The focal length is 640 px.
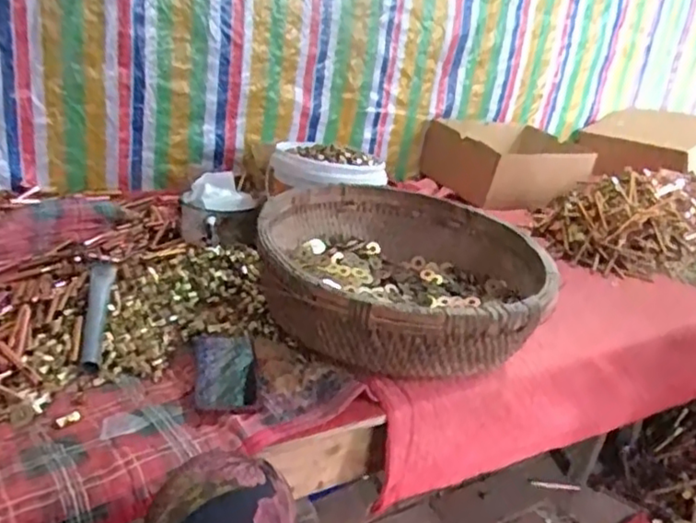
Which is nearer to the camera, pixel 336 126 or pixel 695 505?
pixel 695 505

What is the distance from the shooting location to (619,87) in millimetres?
2361

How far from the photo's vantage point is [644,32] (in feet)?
7.702

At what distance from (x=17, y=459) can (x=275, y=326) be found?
0.384 m

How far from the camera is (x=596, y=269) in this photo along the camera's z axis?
137.5 cm

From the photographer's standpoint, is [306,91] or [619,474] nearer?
[619,474]

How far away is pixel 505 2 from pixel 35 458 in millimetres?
1821

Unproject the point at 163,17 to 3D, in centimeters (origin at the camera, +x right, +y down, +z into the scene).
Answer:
(-40.1, -52.9, 139.9)

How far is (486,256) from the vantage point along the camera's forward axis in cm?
107.7

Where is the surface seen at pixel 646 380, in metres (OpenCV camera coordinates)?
(0.547, 0.218, 1.179)

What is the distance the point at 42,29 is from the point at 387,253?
0.814 m

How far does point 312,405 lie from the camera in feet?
2.532

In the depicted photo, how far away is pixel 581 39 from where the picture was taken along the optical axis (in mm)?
2174

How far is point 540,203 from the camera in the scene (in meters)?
1.857

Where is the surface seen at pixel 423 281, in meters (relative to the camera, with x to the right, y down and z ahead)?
(0.122, 0.032, 1.032)

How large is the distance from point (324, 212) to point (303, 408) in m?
0.387

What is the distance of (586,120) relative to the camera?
92.19 inches

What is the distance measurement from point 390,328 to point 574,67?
1.799 metres

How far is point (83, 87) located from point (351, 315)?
810mm

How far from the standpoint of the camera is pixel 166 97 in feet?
4.478

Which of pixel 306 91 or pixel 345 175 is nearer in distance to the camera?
pixel 345 175

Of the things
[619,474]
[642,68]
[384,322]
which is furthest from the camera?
[642,68]

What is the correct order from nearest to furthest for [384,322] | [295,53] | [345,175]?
[384,322], [345,175], [295,53]
